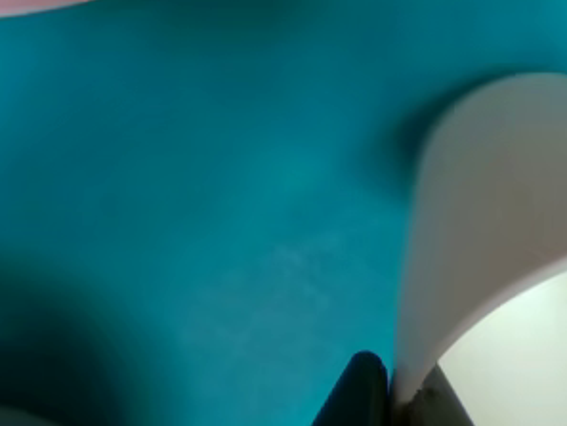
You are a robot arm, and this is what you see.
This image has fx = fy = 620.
camera range to the spot at pixel [73, 323]: 6.7 in
camera range to the spot at pixel [94, 337]: 6.8 in
camera range to the spot at pixel [138, 335]: 6.8 in
camera range to the spot at pixel [504, 398]: 5.0 in
camera range to the spot at pixel [384, 386]: 3.4 in
camera range to the spot at pixel [86, 285]: 6.5 in
viewer distance to the spot at pixel [86, 157]: 6.0 in
